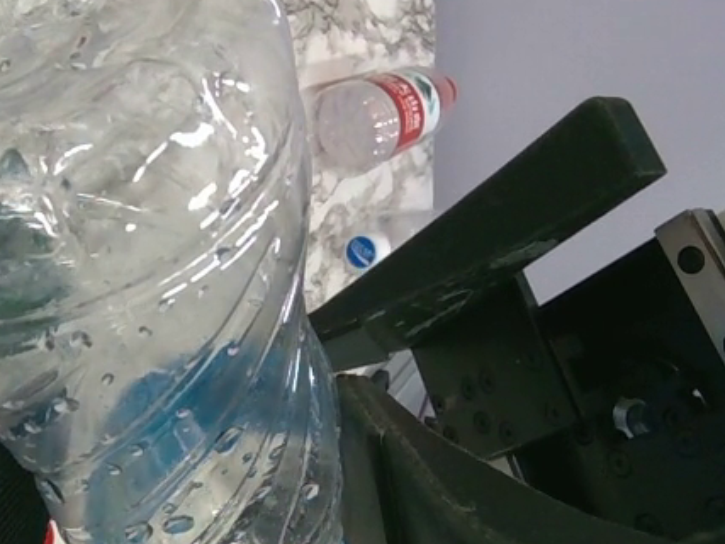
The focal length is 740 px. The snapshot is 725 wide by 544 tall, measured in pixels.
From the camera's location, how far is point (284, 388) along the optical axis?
12.5 centimetres

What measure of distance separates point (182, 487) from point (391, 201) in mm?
611

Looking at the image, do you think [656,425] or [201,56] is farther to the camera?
[656,425]

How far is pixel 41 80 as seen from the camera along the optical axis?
96mm

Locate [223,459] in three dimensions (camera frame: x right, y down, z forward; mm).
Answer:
(-22, 30, 115)

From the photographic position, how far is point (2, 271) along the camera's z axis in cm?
8.9

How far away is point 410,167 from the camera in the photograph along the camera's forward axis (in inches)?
29.45

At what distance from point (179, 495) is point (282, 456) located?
0.070 ft

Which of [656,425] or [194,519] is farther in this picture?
[656,425]

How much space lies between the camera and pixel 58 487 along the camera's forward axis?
0.103m

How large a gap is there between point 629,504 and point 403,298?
0.070 meters

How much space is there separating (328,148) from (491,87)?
12.98 inches

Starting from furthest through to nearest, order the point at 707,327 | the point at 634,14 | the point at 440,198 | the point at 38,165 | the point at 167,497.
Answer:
the point at 440,198
the point at 634,14
the point at 707,327
the point at 167,497
the point at 38,165

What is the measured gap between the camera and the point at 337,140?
51.7 centimetres

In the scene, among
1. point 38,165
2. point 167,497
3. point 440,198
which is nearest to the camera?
point 38,165

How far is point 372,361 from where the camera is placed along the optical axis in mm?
216

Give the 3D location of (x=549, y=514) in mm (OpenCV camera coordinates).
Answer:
(20, 26, 82)

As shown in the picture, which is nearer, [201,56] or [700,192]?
[201,56]

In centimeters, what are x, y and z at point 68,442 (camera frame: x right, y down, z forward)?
(-4.2, 2.5, 10.0)

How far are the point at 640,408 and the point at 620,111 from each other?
7.0 centimetres

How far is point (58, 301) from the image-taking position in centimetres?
9.1

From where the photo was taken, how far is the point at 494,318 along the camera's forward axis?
0.681 ft

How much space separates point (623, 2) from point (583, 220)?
0.642m
